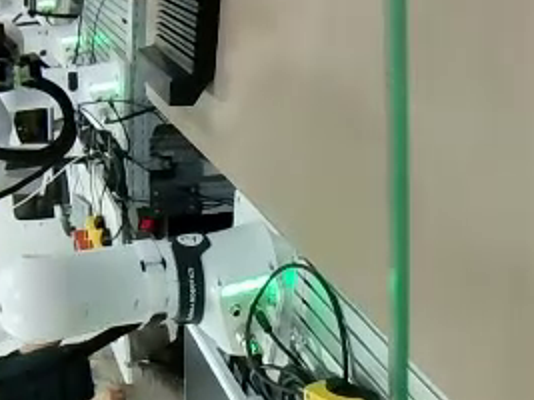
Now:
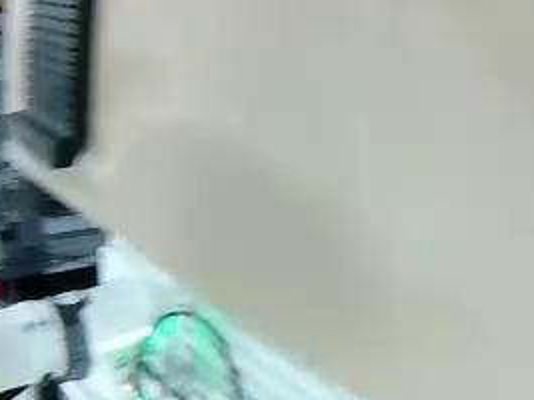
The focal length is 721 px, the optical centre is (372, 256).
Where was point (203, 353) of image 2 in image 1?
[316, 309]
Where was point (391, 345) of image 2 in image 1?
[475, 326]
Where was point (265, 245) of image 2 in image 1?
[362, 199]
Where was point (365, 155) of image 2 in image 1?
[465, 105]
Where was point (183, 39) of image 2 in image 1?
out of view
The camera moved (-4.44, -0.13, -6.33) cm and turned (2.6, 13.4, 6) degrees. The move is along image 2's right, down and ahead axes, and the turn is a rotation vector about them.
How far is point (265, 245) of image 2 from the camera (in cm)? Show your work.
In image 1: (362, 199)
Lens distortion: small
Without the rotation = (362, 199) rotated by (-2.6, -13.4, -6) degrees = (186, 241)
Parallax in x = 186 - 265 = -79 px
Pixels from centre = 186 - 372 = -186 px
Depth = (focal length * move right - pixels from centre * move ahead) / parallax = (721 * (-4.44) - (-186) * (-6.33)) / (-79) = (-3201.24 - 1177.38) / (-79) = -4378.62 / (-79) = 55.4 cm
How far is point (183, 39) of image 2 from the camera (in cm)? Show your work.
In image 1: out of view, so can't triangulate
Depth: about 59.6 cm
